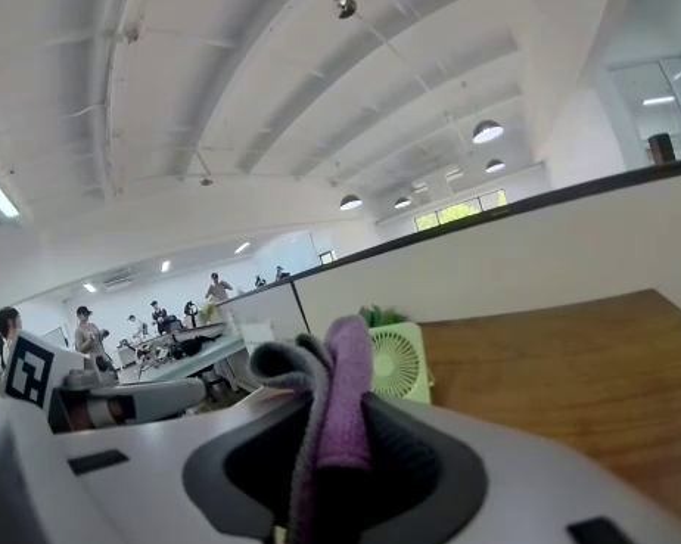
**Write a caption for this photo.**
A gripper holds folded fabric near a wooden desk in a bright, white-ceilinged workspace.

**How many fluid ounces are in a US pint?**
There are 16 US fluid ounces in a US pint.

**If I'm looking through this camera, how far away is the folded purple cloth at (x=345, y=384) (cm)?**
The distance from the camera to the folded purple cloth at (x=345, y=384) is 9.8 cm.

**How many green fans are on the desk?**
There is one green fan.

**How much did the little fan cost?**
Can't tell from the photo.

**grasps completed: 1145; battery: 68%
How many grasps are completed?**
1145 grasps

